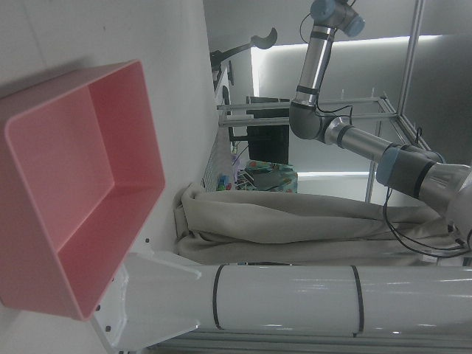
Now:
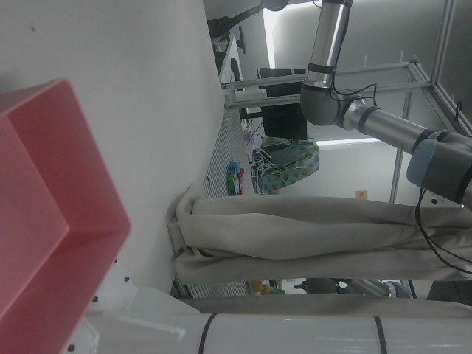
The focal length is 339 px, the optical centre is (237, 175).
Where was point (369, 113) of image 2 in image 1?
[346, 130]
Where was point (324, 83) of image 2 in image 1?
[310, 102]
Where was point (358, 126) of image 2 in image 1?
[336, 141]
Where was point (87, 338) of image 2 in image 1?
[120, 277]
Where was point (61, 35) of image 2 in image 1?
[119, 36]
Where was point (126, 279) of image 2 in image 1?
[147, 240]
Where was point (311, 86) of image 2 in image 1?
[298, 104]
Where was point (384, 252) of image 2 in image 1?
[357, 241]
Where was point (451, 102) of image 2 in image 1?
[413, 129]
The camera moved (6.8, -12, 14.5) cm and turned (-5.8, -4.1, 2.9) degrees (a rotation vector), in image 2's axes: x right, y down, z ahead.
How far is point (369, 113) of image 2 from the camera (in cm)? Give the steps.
In image 1: (346, 130)
Lens distortion: small
Corrected for the turn = (346, 130) rotated by (5.8, 4.1, -2.9) degrees = (373, 86)
Parallax in y = 86 - 113 = -27 px
Pixels from centre = 86 - 175 = -89 px
Depth = (focal length * move down - pixels from centre * move ahead) / parallax = (339 * (-12) - (-89) * 14.5) / (-27) = (-4068 - (-1290.5)) / (-27) = -2777.5 / (-27) = 102.9 cm
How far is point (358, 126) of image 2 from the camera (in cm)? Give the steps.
In image 1: (336, 141)
Lens distortion: small
Corrected for the turn = (336, 141) rotated by (5.8, 4.1, -2.9) degrees = (362, 99)
Parallax in y = 99 - 126 = -27 px
Pixels from centre = 99 - 175 = -76 px
Depth = (focal length * move down - pixels from centre * move ahead) / parallax = (339 * (-12) - (-76) * 14.5) / (-27) = (-4068 - (-1102)) / (-27) = -2966 / (-27) = 109.9 cm
